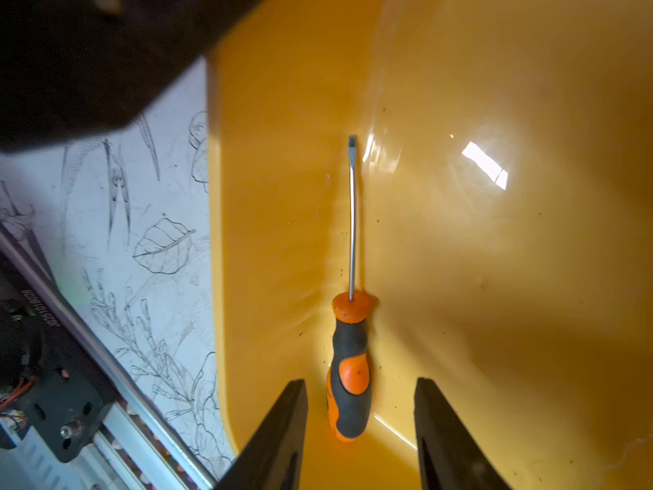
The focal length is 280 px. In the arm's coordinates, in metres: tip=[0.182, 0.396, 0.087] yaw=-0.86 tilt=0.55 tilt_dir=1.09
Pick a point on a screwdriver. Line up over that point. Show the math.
Screwdriver: pixel (348, 383)
Where the gripper would land: (384, 346)
Gap right in the image ~ -0.017 m
Gap up in the image ~ -0.015 m
Image right, in the arm's axes = (cos(yaw), sin(yaw)) = (cos(-0.86), sin(-0.86)) = (0.652, -0.758)
Image up, in the arm's axes = (-sin(yaw), cos(yaw)) = (0.758, 0.652)
Move = gap right * image right + gap up * image up = -0.017 * (0.652, -0.758) + (-0.015) * (0.758, 0.652) = (-0.022, 0.003) m
Goal = tip + move = (0.182, 0.396) + (-0.022, 0.003) = (0.160, 0.399) m
Distance to move = sqrt((-0.022)**2 + 0.003**2) = 0.022 m
Lined up to begin with (within 0.02 m)? 0.022 >= 0.02, so no
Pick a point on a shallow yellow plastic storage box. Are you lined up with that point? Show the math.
Shallow yellow plastic storage box: pixel (560, 272)
Where the gripper would land: (384, 346)
Gap right in the image ~ 0.071 m
Gap up in the image ~ 0.040 m
Image right, in the arm's axes = (cos(yaw), sin(yaw)) = (cos(-0.86), sin(-0.86)) = (0.652, -0.758)
Image up, in the arm's axes = (-sin(yaw), cos(yaw)) = (0.758, 0.652)
Move = gap right * image right + gap up * image up = 0.071 * (0.652, -0.758) + 0.040 * (0.758, 0.652) = (0.077, -0.028) m
Goal = tip + move = (0.182, 0.396) + (0.077, -0.028) = (0.259, 0.368) m
Distance to move = sqrt(0.077**2 + (-0.028)**2) = 0.082 m
Lined up (within 0.02 m)? 0.082 >= 0.02, so no
